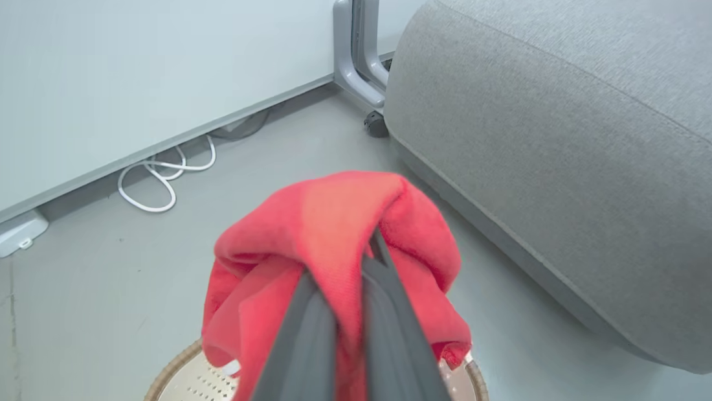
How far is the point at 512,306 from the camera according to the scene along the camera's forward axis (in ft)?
1.615

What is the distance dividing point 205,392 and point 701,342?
0.514m

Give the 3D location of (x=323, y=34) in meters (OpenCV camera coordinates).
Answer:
(-0.067, -0.353, 0.662)

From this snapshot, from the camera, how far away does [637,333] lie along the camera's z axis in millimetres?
338

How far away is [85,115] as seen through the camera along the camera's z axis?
1.570 feet

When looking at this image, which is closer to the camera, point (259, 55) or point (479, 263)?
point (479, 263)

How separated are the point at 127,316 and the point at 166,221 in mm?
172

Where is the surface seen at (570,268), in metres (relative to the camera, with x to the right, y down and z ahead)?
(0.259, 0.082, 0.375)

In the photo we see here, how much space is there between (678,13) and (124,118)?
2.543 ft

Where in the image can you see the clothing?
(331, 224)

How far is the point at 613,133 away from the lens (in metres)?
0.286

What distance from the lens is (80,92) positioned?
17.87 inches

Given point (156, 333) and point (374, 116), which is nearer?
point (156, 333)

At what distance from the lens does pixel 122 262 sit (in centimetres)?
52.2

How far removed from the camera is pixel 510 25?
0.350 metres

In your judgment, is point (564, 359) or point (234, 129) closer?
point (564, 359)

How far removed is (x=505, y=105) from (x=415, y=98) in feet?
0.482

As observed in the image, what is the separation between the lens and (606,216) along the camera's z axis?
312 mm
